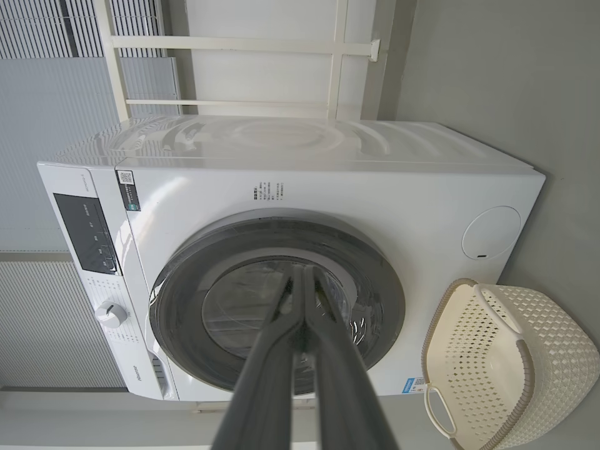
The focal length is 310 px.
**Question:** Distance of the point at 14,315 from the lens?
**Answer:** 143.5 centimeters

**Question:** The washing machine door located at 189,324 is how far from the camera?
**Answer:** 54.3 centimeters

**Question:** Depth to the basket located at 557,369, please.
**Answer:** 35.6 centimeters

**Question:** Depth-wise, the point at 577,149 or the point at 297,59: which comes first?
**Answer:** the point at 577,149

**Question:** Camera distance of the white washing machine located at 332,181?
**Answer:** 44.6 centimeters

**Question:** Tell me: the point at 337,181 or the point at 474,236, which is nearer the camera?
**Answer:** the point at 337,181

**Question:** How far off is the point at 552,317 from whoever took this picture?
**Answer:** 39.1 centimeters

**Question:** What's the range from the camera to the point at 173,270?
**Answer:** 46.3 centimeters

